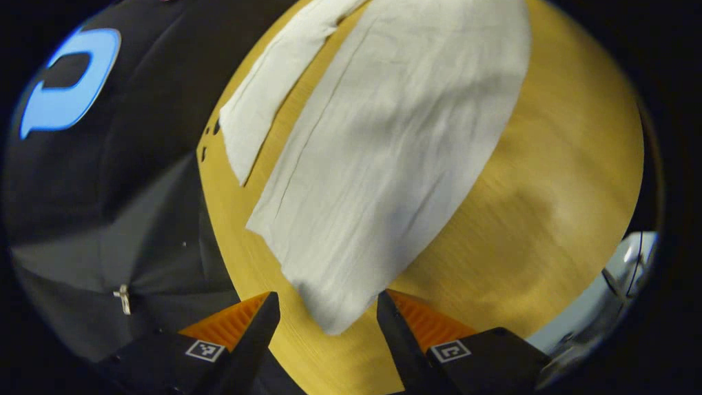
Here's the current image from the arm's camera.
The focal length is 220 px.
**Let me know the depth of pixel x=310, y=356.**
6.5 inches.

**Which has the larger distance to the camera, pixel x=264, y=48 or pixel x=269, y=216?**
Pixel x=264, y=48 is farther.

**pixel x=461, y=74 vs pixel x=171, y=297, which is further away**
That would be pixel x=171, y=297.

**How much distance lies between pixel x=310, y=356 and pixel x=171, y=297, point to point?**
It comes to 21.3 inches.

